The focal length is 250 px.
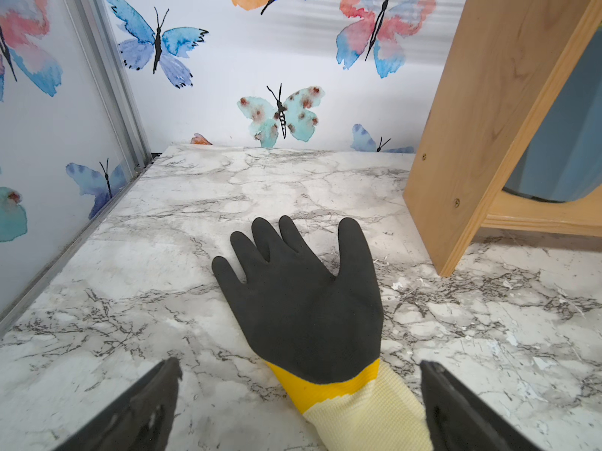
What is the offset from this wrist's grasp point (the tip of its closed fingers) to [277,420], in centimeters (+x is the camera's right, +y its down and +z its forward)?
(-1.5, 7.1, 7.3)

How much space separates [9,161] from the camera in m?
0.27

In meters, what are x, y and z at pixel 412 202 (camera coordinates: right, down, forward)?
(0.150, -0.029, 0.343)

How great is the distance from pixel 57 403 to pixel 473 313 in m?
0.34

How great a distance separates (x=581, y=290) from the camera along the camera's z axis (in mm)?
269

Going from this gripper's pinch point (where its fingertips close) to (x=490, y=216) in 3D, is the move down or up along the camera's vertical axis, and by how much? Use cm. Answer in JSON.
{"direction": "up", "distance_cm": 5.9}

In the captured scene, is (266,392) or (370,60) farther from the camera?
(370,60)

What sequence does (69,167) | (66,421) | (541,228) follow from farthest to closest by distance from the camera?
(69,167), (541,228), (66,421)

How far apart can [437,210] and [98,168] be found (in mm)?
485

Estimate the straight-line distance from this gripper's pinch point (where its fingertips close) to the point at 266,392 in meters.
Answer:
0.11

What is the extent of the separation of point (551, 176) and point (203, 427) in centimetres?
33.1

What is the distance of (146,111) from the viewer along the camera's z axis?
0.44 metres

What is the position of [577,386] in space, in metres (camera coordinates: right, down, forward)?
(0.216, 0.118, 0.198)

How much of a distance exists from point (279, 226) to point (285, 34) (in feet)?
0.97

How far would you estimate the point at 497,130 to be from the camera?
0.657 feet

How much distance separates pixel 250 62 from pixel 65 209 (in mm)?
338

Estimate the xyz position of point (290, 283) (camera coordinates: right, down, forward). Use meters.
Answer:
(-0.010, 0.049, 0.228)

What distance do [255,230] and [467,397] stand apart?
0.23 meters

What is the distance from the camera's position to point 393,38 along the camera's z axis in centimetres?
40.7

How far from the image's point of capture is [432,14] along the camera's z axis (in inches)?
15.43

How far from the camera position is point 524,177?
23.5 cm

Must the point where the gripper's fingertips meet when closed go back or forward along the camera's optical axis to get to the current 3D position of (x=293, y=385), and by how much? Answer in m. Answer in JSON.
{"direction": "forward", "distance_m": 0.071}

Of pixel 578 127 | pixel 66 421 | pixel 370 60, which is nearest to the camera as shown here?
pixel 66 421

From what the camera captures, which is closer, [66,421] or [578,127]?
[66,421]

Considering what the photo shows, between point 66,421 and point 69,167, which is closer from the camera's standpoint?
point 66,421

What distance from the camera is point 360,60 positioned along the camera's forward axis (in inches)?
16.61

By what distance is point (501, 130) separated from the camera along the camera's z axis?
0.20m
